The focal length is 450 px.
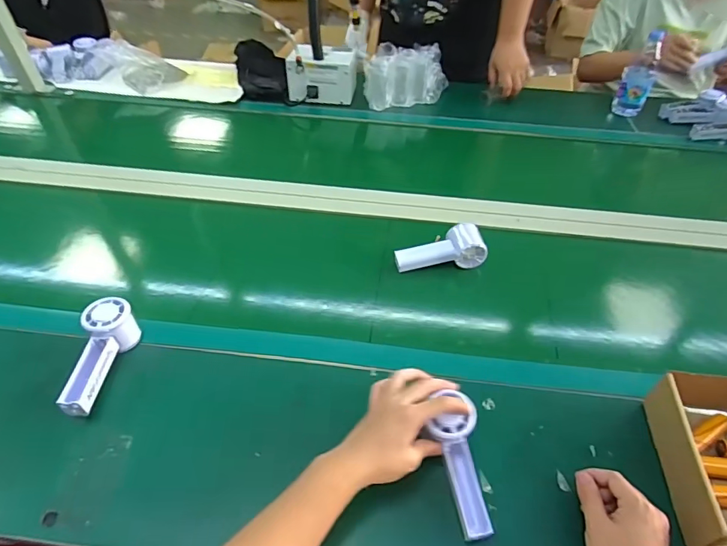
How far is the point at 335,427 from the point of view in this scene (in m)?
0.607

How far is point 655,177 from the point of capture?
56.30 inches

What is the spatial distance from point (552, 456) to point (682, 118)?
43.63 inches

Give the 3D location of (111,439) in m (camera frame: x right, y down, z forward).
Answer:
(-0.301, 0.200, 0.559)

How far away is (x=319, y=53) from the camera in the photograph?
1.171m

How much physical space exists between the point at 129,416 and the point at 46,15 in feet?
5.718

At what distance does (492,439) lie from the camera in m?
0.558

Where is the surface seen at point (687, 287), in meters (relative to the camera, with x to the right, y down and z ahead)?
(1.170, 0.054, 1.570)

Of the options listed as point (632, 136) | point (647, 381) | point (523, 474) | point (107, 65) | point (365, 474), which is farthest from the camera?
point (107, 65)

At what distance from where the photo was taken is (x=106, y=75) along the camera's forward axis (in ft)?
4.420

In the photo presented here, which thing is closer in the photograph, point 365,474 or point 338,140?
point 365,474

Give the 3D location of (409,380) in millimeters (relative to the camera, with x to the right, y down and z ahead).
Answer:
(56, 128, 533)

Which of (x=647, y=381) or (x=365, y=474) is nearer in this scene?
(x=365, y=474)

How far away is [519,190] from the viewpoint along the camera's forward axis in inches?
67.14

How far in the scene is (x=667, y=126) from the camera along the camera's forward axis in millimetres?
1204

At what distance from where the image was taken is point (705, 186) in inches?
52.30

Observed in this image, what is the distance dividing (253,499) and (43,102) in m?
1.345

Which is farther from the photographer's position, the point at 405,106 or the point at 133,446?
the point at 405,106

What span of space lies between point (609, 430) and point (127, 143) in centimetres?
185.4

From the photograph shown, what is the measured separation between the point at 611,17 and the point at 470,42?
52.3 centimetres

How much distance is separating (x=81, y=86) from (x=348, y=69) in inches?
30.40

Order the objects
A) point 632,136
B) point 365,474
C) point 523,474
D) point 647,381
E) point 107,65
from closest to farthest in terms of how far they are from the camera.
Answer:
1. point 365,474
2. point 523,474
3. point 647,381
4. point 632,136
5. point 107,65

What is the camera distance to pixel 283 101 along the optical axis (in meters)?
1.267
